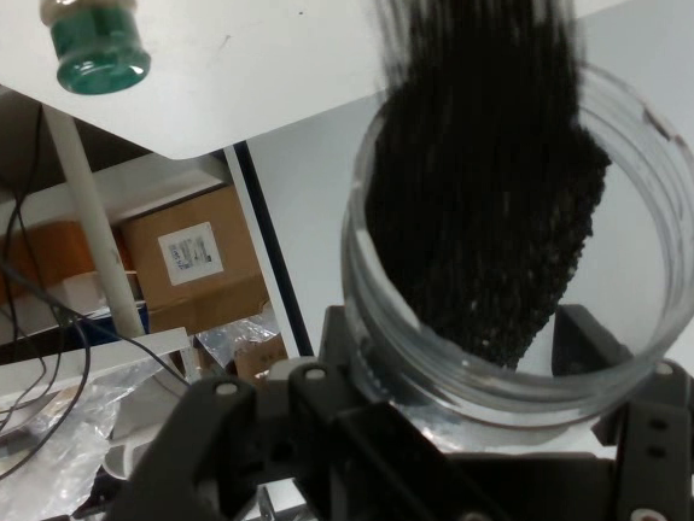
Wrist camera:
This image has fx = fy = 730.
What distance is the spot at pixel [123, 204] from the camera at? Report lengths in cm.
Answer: 125 centimetres
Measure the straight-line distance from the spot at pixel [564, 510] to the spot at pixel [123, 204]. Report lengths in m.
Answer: 1.23 metres
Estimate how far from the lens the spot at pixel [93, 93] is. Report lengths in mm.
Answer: 304 millimetres
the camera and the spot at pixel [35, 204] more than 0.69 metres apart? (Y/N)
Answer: Y
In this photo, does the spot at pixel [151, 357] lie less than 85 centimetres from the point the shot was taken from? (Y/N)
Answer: N
